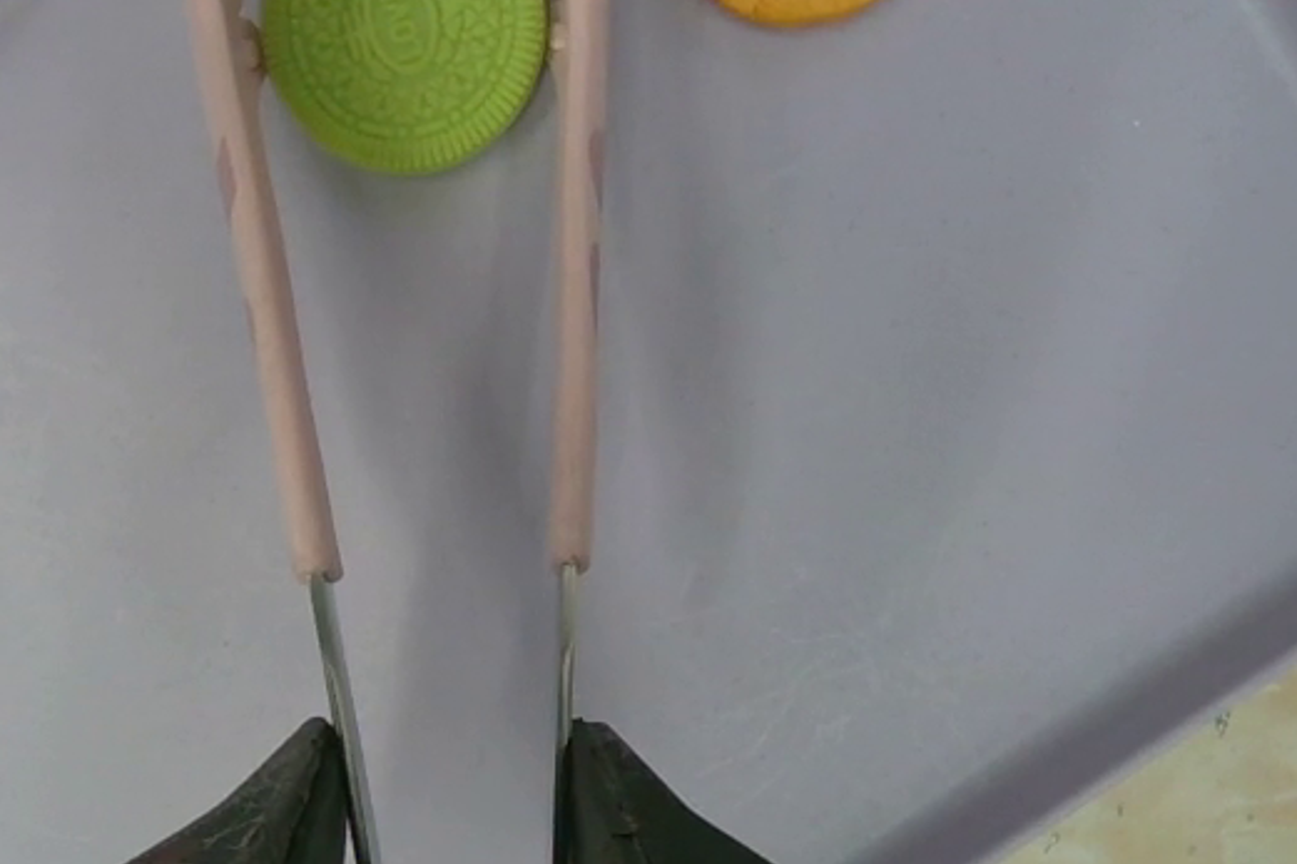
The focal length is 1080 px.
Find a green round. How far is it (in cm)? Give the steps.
Location: (402, 70)
Edge pixels: (275, 82), (536, 82)
Size in the image = 536 - 275 = 261 px
Actual size ≈ 4.0 cm
Distance from the camera = focal length * actual size / size in the image = 1080 * 4.0 / 261 = 16.6 cm
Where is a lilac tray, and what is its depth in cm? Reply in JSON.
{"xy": [979, 486], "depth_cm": 18.1}
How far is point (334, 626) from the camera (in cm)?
18.9
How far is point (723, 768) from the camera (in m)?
0.192
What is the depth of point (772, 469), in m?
0.183
